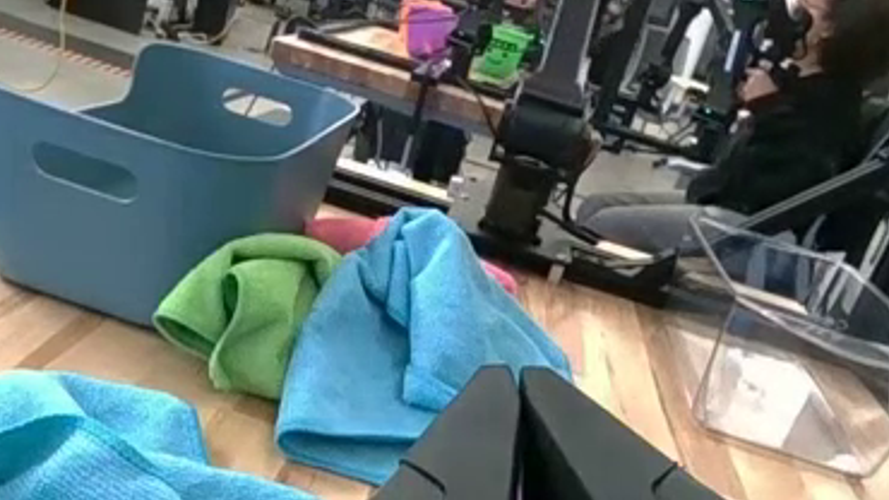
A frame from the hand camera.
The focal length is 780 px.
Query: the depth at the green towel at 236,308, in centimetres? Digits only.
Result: 42.3
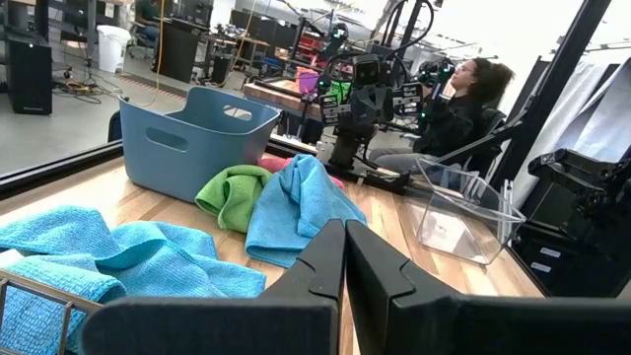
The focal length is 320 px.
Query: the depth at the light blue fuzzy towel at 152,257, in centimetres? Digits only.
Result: 26.4
